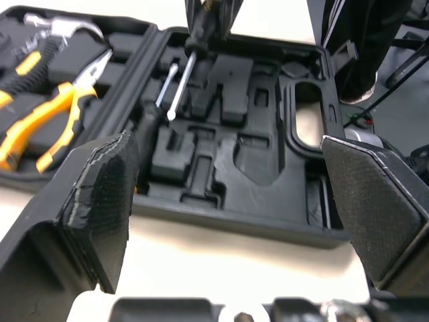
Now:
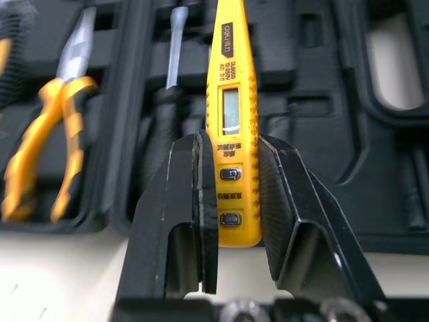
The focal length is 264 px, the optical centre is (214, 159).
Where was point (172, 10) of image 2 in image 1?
[171, 64]
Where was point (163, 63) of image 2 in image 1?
[156, 92]
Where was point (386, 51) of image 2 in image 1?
[309, 119]
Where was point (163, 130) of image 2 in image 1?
[143, 130]
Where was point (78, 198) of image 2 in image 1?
[59, 162]
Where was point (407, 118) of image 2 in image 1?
[314, 154]
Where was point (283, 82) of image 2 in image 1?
[237, 121]
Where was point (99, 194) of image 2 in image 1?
hidden
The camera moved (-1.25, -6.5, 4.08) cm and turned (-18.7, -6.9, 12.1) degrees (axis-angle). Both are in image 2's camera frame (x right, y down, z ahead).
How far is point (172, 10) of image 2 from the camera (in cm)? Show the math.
Match in image 1: (171, 64)
Lens distortion: small
With the camera's turn undone = (171, 64) rotated by (18.7, 6.9, -12.1) degrees = (166, -36)
Disparity in y = -36 - 10 = -46 px
Pixels from centre = -36 - 159 = -195 px
Depth = (focal length × move down - pixels from centre × move ahead) / disparity = (264 × (-6.5) - (-195) × 4.08) / (-46) = (-1716 - (-795.6)) / (-46) = -920.4 / (-46) = 20.0 cm
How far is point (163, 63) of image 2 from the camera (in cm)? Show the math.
Match in image 1: (156, 92)
Lens distortion: small
With the camera's turn undone = (156, 92) rotated by (18.7, 6.9, -12.1) degrees = (159, 5)
Disparity in y = 5 - 63 = -58 px
Pixels from centre = 5 - 159 = -154 px
Depth = (focal length × move down - pixels from centre × move ahead) / disparity = (264 × (-6.5) - (-154) × 4.08) / (-58) = (-1716 - (-628.32)) / (-58) = -1087.68 / (-58) = 18.8 cm
